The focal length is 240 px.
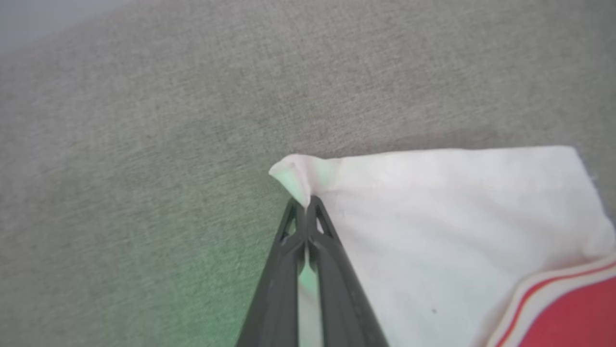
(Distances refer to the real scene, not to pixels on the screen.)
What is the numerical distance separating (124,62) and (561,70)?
0.276 m

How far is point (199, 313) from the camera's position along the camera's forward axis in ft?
0.379

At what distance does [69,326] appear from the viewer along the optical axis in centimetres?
11.1

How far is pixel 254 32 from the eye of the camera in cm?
13.6

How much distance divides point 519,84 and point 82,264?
27.1cm

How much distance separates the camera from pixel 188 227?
0.119 m

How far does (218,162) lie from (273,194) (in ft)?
0.110

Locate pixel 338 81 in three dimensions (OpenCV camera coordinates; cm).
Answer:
(1.9, -4.7, 13.4)

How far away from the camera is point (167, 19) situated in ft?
0.443

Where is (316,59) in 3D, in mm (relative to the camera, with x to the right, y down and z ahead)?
(7, -61, 136)

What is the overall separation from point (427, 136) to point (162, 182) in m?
0.146

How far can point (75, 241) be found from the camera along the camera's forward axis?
11.5 cm

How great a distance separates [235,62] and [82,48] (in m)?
0.088

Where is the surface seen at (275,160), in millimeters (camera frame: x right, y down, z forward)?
(-16, -2, 125)

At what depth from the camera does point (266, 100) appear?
130 millimetres

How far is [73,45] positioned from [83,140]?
2.32 inches

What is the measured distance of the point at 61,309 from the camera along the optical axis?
11.2cm

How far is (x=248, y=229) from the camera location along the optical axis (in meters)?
0.121
